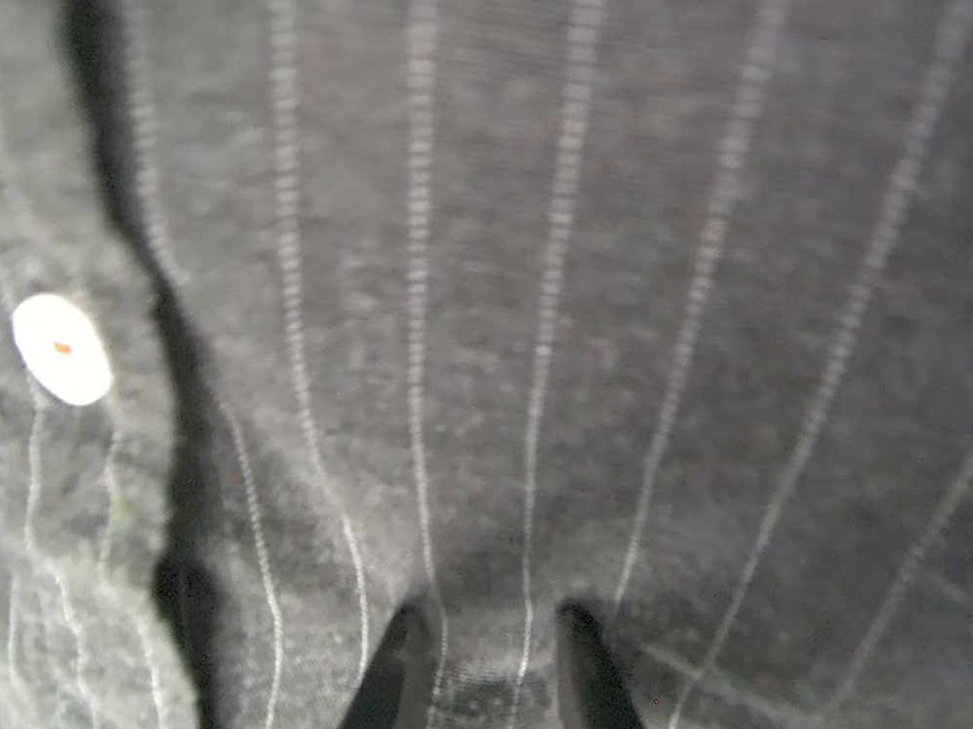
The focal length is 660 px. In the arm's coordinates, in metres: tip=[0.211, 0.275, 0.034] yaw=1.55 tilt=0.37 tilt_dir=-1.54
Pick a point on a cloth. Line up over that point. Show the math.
Cloth: pixel (742, 110)
Where the gripper would land: (469, 644)
Offset right in the picture: about 0.024 m
Offset up in the picture: about 0.075 m
Picture right, in the arm's axes = (cos(yaw), sin(yaw)) = (cos(1.55), sin(1.55)) = (0.021, 1.000)
Picture up, in the arm's axes = (-sin(yaw), cos(yaw)) = (-1.000, 0.021)
Move = offset right * picture right + offset up * picture up = 0.024 * (0.021, 1.000) + 0.075 * (-1.000, 0.021) = (-0.074, 0.026) m
Goal = tip + move = (0.211, 0.275) + (-0.074, 0.026) = (0.137, 0.301) m
Distance to move = sqrt((-0.074)^2 + 0.026^2) = 0.078 m
Lined up before the move (within 0.02 m)? 0.078 >= 0.02, so no
